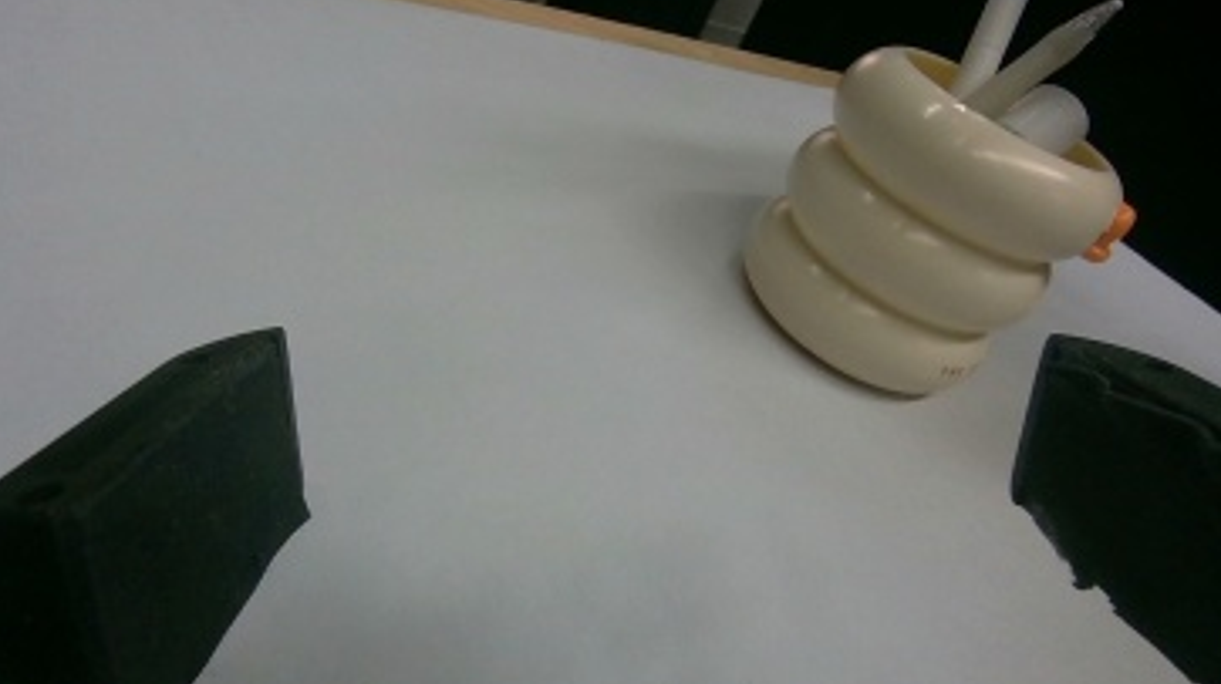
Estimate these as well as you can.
Input: the depth at the cup?
Output: 0.237 m
Input: How much jaw opening does the cup require?
Output: 0.095 m
